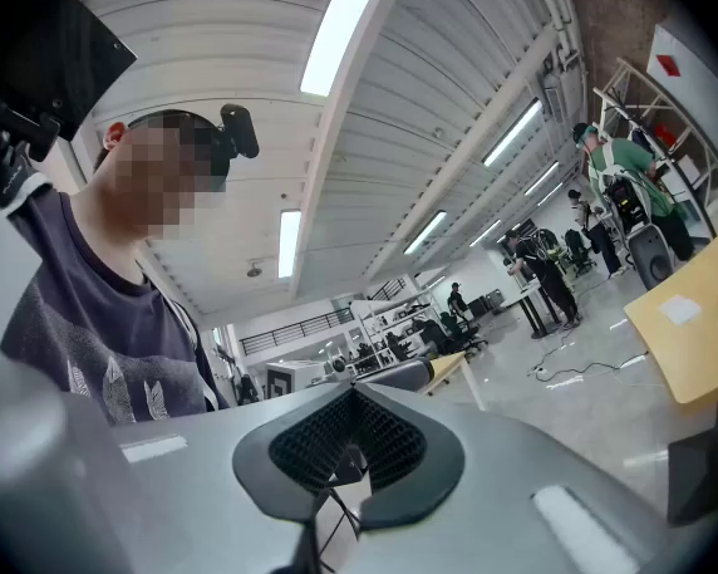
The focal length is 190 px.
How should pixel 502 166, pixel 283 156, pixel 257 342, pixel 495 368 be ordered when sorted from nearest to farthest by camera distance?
pixel 283 156, pixel 495 368, pixel 502 166, pixel 257 342

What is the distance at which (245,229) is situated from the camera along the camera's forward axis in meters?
1.986

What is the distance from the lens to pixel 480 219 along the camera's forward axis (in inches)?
177.15

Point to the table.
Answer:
(701, 330)

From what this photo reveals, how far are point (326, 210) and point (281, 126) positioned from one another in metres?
1.191

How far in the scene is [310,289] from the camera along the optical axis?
4.176 m

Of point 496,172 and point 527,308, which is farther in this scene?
point 496,172

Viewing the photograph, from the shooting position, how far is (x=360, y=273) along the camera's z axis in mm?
4598

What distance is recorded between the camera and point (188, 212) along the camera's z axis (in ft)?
4.673

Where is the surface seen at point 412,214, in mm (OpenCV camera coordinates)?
(914, -1245, 3089)

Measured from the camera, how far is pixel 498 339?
3542 mm

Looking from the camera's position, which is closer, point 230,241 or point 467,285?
point 230,241

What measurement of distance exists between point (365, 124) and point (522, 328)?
441.2cm

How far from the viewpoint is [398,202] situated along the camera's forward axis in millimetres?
2795

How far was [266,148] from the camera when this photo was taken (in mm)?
1327

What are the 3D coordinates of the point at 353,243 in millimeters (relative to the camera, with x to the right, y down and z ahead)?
(-98, -770, 3285)

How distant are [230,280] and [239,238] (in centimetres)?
95.7

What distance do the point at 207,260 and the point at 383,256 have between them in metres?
3.153
